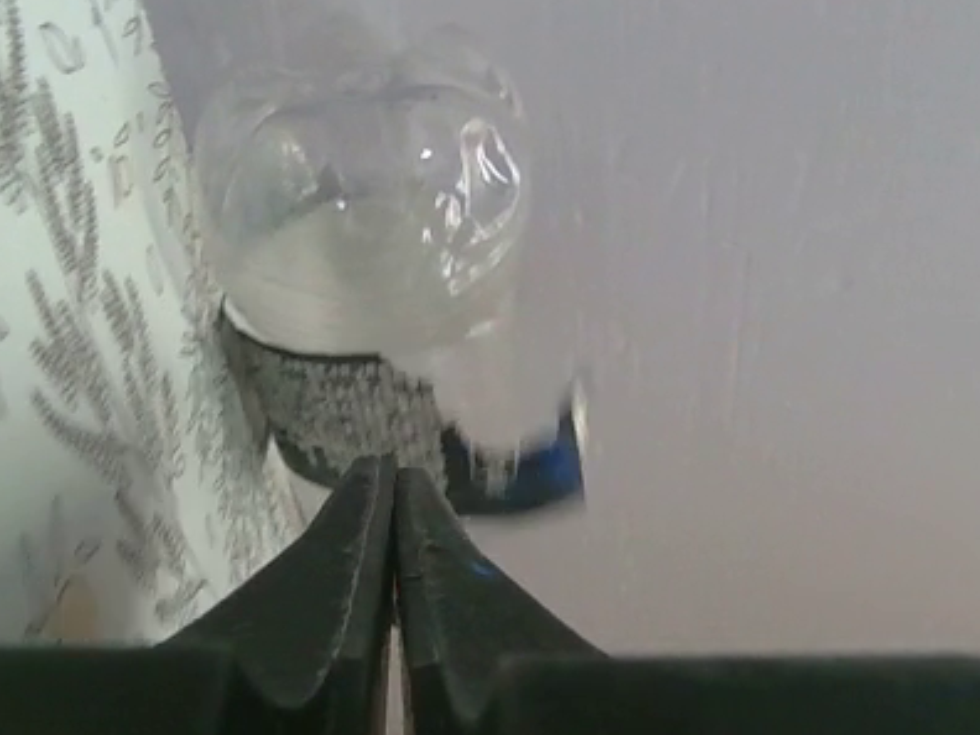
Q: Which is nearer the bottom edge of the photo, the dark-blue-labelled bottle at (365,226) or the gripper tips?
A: the gripper tips
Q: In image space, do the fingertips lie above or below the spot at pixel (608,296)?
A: below
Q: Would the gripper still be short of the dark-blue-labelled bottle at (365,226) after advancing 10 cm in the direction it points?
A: no
